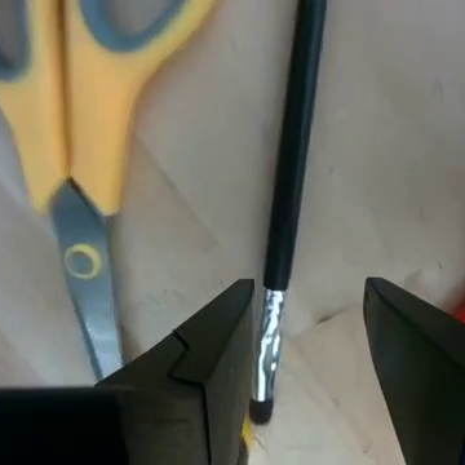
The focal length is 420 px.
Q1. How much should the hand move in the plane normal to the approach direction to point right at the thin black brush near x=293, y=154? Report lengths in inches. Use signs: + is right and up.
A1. -0.3, 1.4

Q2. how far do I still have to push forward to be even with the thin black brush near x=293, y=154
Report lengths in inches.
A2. 0.5

